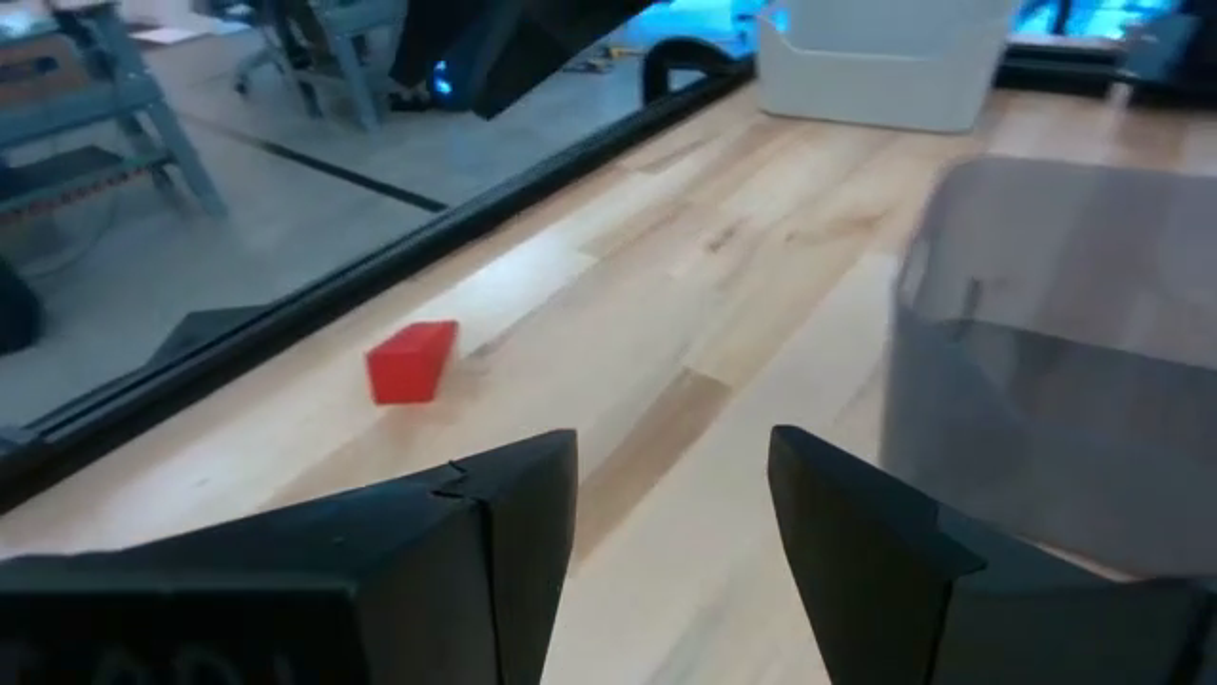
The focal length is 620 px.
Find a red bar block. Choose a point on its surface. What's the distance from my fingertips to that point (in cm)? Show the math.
Where the fingertips would meet: at (671, 457), depth ≈ 11.0 cm
Red bar block: at (407, 358), depth ≈ 29.9 cm
Ahead = object depth − fingertip depth = 29.9 − 11.0 = 18.9 cm
Right of the fingertips ≈ -11.0 cm
Down from the fingertips ≈ -1.5 cm
Total distance = √(ahead² + right² + down²) = √(18.9² + (-11.0)² + (-1.5)²) = 21.9 cm
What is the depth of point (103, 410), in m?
0.297
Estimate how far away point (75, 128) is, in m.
2.328
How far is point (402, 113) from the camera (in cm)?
336.3
